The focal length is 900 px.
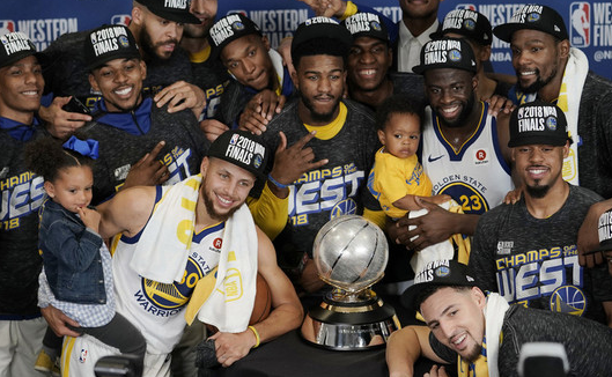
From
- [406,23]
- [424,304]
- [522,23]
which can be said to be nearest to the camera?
[424,304]

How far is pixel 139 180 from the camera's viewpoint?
13.1 feet

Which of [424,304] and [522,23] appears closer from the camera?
[424,304]

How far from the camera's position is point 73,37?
4.58m

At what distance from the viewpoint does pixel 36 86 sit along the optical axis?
4201 mm

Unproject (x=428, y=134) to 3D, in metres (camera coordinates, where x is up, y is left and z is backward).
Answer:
(0.25, -0.58, -4.23)

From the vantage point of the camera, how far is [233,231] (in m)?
3.63

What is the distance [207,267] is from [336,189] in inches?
30.9

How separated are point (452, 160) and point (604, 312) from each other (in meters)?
0.99

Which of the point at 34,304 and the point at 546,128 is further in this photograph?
the point at 34,304

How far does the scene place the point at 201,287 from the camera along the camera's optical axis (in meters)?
3.61

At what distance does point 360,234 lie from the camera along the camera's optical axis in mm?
3395

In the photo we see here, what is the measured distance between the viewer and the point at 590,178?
4200mm

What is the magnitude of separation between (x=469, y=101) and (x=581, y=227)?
0.86m

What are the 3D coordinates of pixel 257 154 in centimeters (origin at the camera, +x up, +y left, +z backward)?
(14, 20, -360)

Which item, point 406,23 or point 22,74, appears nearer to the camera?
point 22,74

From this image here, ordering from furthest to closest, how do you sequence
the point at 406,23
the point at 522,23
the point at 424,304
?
the point at 406,23 → the point at 522,23 → the point at 424,304

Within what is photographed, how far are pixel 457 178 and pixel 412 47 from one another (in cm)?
112

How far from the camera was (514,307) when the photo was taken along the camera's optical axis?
310cm

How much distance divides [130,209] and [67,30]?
226cm

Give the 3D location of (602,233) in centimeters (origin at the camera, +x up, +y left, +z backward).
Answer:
(-16, -109, -333)

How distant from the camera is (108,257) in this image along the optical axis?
3569 millimetres

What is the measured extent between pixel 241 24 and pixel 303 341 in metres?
1.72
